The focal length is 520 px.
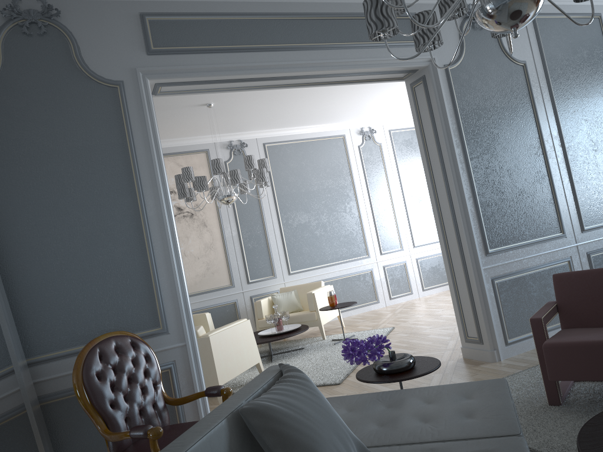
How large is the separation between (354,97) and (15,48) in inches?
167

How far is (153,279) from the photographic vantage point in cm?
287

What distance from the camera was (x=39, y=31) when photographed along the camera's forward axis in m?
2.83

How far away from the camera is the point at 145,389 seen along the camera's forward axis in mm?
2566

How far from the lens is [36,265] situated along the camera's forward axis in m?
2.67

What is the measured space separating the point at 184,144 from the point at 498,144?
411 cm

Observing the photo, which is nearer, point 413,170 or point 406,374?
point 406,374

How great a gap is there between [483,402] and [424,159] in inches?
95.8

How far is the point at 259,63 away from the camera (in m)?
3.29

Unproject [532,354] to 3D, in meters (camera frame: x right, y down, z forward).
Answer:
(1.64, 0.98, 3.70)

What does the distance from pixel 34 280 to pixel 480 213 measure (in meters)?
2.91

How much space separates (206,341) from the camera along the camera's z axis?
13.0ft

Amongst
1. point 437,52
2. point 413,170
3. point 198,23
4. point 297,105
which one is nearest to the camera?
point 198,23

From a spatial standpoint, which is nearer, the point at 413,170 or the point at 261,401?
the point at 261,401

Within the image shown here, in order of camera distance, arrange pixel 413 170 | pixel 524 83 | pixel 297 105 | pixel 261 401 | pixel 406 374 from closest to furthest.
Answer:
pixel 261 401 → pixel 406 374 → pixel 524 83 → pixel 297 105 → pixel 413 170

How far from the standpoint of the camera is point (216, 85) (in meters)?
3.36

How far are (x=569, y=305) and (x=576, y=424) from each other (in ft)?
2.40

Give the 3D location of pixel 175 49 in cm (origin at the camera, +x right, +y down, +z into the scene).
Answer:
(-74, -99, 309)

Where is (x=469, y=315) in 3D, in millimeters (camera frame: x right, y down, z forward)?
(1237, 730, 3854)

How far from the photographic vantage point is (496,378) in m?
3.34

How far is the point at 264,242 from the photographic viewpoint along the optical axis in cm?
699

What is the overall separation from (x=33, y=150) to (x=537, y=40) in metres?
3.83

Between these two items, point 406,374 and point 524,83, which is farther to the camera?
point 524,83
